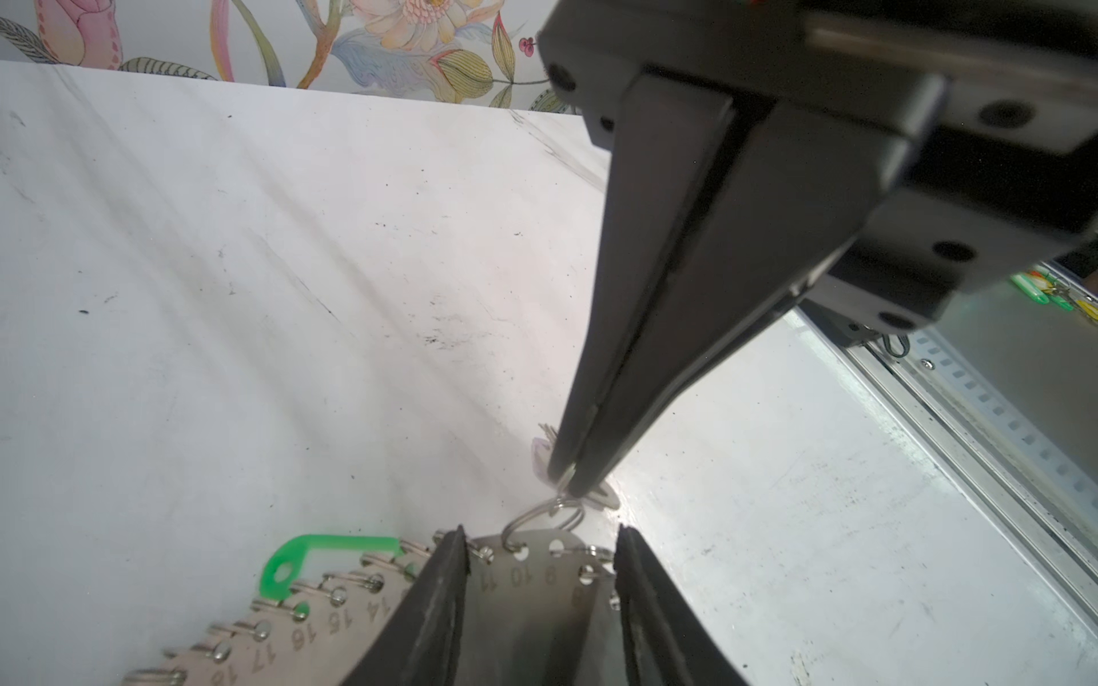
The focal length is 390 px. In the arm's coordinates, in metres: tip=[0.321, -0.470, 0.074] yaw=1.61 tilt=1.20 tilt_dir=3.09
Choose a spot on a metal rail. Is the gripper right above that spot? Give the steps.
Metal rail: pixel (962, 416)
Where the gripper would land: (531, 566)
Gap right in the picture ≈ 0.332 m
Gap up in the picture ≈ 0.113 m
Picture right, in the arm's axes = (cos(yaw), sin(yaw)) = (cos(1.61), sin(1.61)) = (-0.039, 0.999)
Picture up, in the arm's axes = (-sin(yaw), cos(yaw)) = (-0.999, -0.039)
Move = gap right * picture right + gap up * picture up = 0.332 * (-0.039, 0.999) + 0.113 * (-0.999, -0.039) = (-0.126, 0.327) m
Target = tip + move = (0.321, -0.470) + (-0.126, 0.327) = (0.195, -0.143) m
Distance to move = sqrt((-0.126)^2 + 0.327^2) = 0.350 m
Lined up (within 0.02 m)? 0.350 >= 0.02, so no
